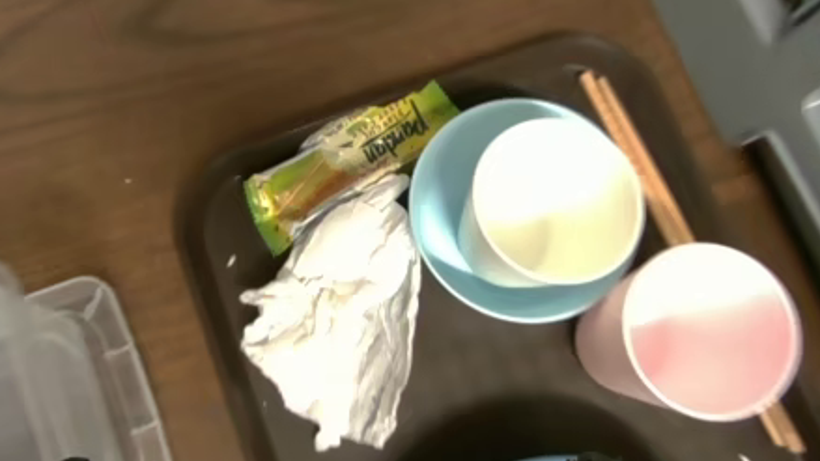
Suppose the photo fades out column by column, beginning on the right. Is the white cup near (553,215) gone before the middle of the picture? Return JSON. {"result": "yes"}
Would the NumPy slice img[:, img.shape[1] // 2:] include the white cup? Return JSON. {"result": "yes"}
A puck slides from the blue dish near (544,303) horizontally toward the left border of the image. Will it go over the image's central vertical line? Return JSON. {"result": "yes"}
